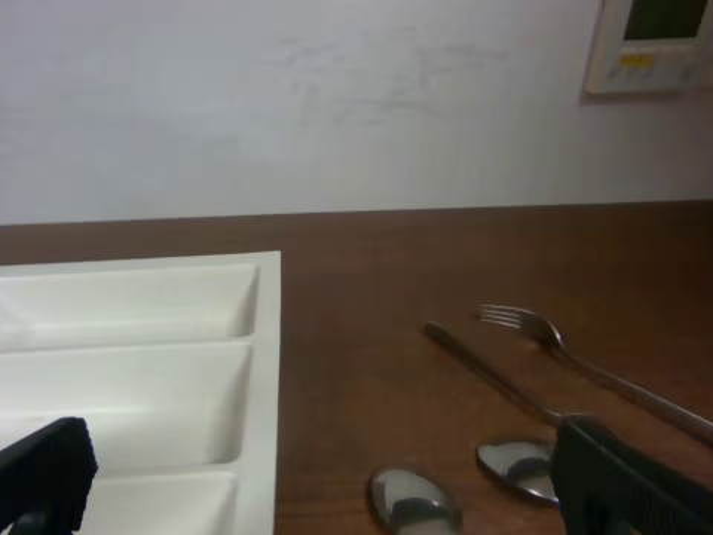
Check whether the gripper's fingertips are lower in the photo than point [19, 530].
No.
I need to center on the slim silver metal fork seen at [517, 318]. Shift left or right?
Right.
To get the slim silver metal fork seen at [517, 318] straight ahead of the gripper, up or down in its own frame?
Down.
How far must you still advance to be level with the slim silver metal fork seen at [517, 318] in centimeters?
28.3cm.
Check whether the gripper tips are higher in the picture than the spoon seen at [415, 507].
Yes.
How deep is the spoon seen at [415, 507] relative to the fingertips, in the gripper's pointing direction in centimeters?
11.4cm.
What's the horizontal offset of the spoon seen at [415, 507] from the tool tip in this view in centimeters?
5.4cm to the right.
